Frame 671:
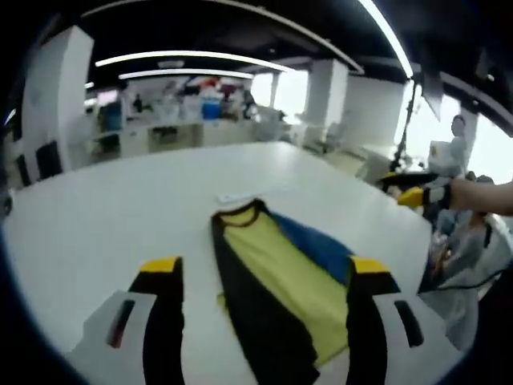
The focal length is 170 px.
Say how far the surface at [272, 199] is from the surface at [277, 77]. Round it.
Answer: About 7.1 m
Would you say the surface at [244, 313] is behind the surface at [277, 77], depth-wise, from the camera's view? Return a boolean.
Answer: False
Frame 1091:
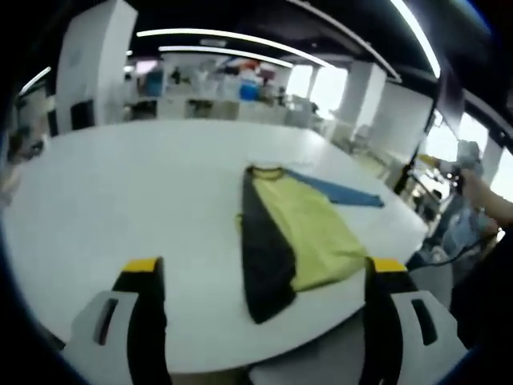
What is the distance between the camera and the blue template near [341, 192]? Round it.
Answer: About 0.6 m
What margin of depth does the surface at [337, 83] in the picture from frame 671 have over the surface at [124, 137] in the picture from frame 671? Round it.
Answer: About 2.1 m
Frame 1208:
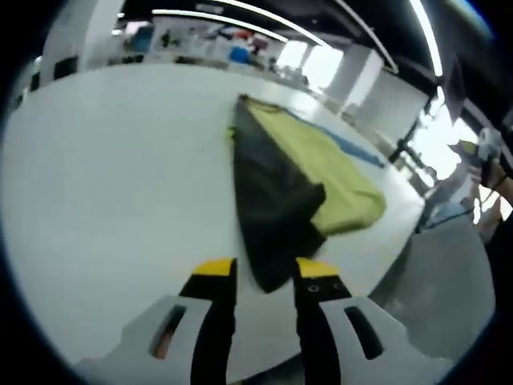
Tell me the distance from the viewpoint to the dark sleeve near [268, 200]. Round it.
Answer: About 0.2 m
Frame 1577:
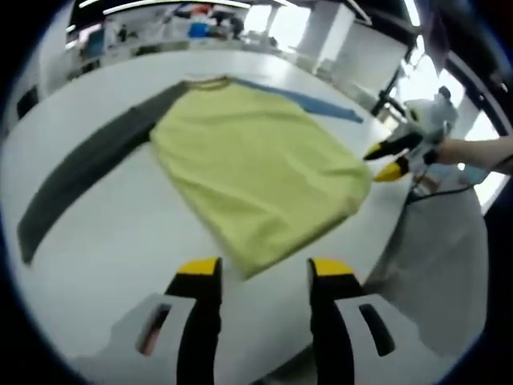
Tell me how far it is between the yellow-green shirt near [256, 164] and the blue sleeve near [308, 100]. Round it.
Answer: About 0.4 m
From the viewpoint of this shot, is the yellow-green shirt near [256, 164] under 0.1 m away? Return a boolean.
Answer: False
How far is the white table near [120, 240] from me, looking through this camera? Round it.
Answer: About 0.1 m
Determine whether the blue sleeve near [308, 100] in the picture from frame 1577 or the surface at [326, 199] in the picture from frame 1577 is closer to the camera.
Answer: The surface at [326, 199] in the picture from frame 1577
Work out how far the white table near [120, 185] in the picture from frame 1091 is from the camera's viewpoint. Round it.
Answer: About 0.4 m
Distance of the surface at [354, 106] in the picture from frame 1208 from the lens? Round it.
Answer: About 3.3 m
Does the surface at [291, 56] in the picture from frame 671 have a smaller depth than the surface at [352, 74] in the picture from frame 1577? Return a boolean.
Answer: False
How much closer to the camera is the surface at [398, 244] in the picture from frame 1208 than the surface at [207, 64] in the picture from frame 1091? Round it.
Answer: 5.0 m
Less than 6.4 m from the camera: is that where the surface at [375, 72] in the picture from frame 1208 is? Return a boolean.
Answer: True
